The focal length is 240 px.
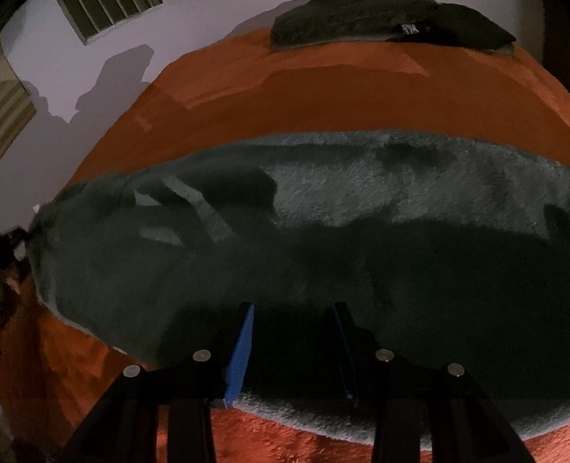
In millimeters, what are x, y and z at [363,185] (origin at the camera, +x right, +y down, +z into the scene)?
(52, -31, 155)

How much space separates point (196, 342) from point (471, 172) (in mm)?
216

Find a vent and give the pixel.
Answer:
[104,3]

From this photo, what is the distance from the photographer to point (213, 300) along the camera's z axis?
142mm

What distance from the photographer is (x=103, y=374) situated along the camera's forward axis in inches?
6.99

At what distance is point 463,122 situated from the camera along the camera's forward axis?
8.20 inches

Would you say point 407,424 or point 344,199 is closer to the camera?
point 407,424

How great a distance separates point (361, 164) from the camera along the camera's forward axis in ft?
0.53

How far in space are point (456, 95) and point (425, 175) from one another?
0.23 m

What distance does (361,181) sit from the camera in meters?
0.16

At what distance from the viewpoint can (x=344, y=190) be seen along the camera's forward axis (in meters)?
0.16

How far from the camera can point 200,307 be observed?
0.14 metres

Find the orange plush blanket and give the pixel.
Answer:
(333, 453)

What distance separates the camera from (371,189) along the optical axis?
15.2 centimetres

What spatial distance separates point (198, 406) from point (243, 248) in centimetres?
11.5

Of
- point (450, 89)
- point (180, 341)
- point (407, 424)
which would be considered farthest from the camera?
point (450, 89)

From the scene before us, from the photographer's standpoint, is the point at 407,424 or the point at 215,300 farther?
the point at 215,300

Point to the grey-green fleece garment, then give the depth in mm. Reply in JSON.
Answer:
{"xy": [372, 185], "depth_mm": 153}

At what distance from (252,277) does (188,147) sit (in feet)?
0.99

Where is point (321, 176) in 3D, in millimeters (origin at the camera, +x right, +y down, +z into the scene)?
(25, -39, 165)
